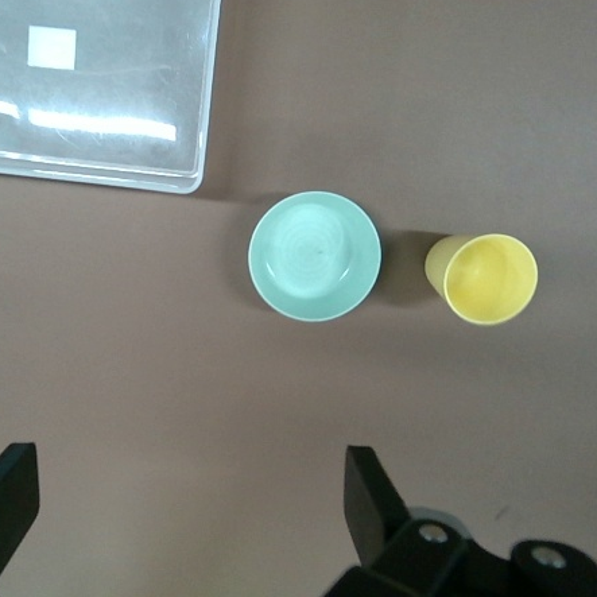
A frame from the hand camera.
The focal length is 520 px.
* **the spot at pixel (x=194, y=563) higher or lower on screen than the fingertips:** Lower.
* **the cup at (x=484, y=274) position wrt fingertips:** 25.8cm right, 3.8cm up, 33.5cm forward.
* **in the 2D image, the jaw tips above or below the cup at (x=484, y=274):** Below.
